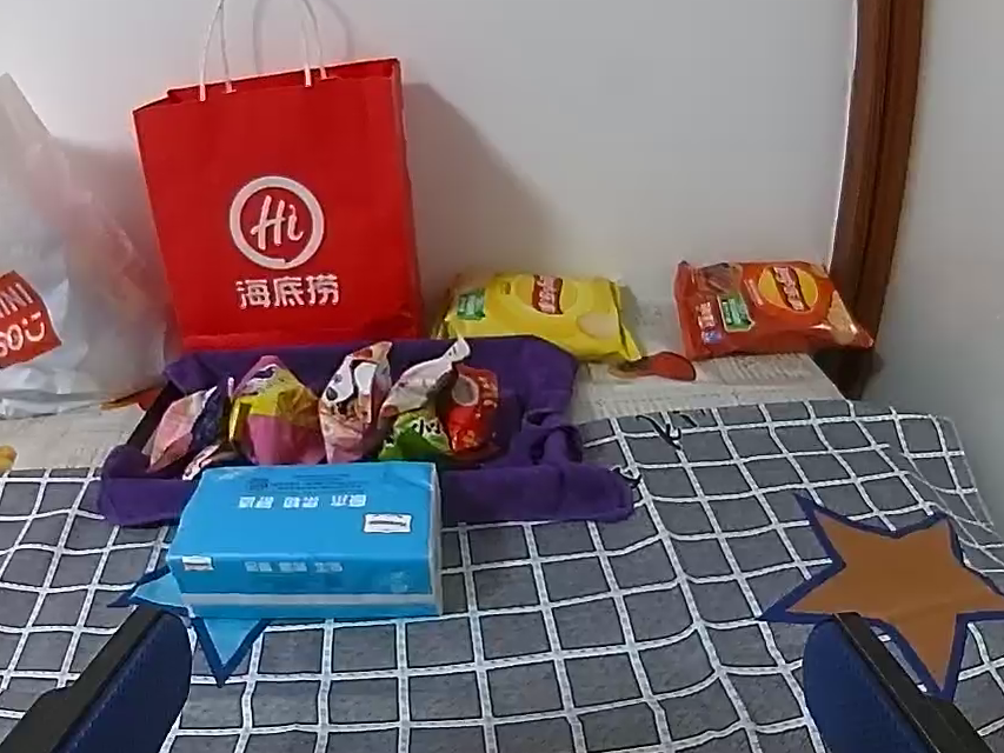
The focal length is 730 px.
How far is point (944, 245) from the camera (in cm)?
58.4
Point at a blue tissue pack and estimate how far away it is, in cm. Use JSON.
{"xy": [271, 542], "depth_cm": 38.8}
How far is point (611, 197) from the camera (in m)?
0.704
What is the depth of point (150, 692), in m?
0.094
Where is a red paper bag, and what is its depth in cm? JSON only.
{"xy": [278, 187], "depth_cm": 56.7}
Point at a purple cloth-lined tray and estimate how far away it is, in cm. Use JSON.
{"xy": [539, 479], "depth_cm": 47.1}
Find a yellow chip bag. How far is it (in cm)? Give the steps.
Position in the image: (578, 314)
Edge pixels: (446, 311), (621, 321)
Apparent span = √((621 − 446)² + (321 − 311)²) = 175 px
Physical span ≈ 16.4 cm
Distance from the camera = focal length × physical span / apparent span = 730 × 16.4 / 175 = 68.4 cm
